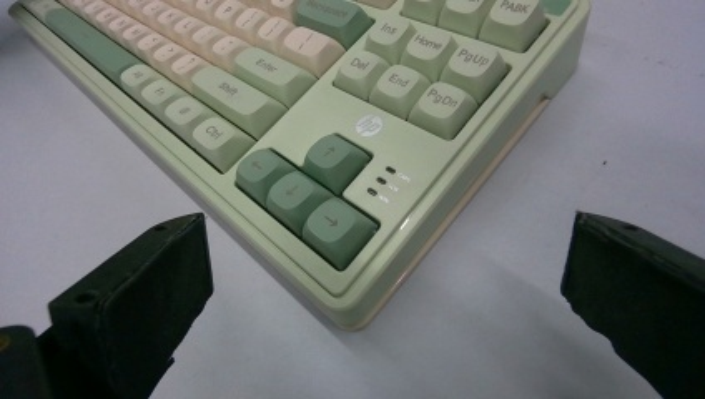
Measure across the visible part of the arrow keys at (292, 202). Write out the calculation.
Physical size: about 1.7 cm
Edges: (277, 219), (311, 182)
Size in the image = sqrt((311 - 277)^2 + (219 - 182)^2) = 50 px
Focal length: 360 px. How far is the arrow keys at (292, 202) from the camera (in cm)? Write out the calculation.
Distance = focal length * physical size / size in the image = 360 * 1.7 / 50 = 12.2 cm
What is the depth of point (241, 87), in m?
0.15
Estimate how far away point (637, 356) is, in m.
0.07
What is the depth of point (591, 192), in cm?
13.0
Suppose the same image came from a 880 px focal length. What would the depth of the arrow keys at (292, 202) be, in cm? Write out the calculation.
Distance = focal length * physical size / size in the image = 880 * 1.7 / 50 = 29.9 cm
